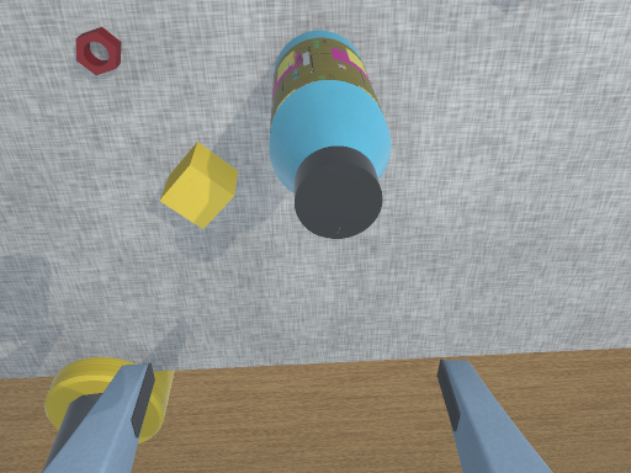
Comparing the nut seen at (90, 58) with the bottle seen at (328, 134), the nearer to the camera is the bottle.
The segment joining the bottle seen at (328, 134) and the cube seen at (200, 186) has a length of 5 inches.
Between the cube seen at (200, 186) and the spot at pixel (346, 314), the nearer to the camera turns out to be the cube seen at (200, 186).
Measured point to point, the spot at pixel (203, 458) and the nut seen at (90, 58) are 69 inches apart.
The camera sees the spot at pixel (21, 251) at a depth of 14 inches.
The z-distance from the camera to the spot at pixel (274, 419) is 66 inches.
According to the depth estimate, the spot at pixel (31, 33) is 11 inches from the camera.
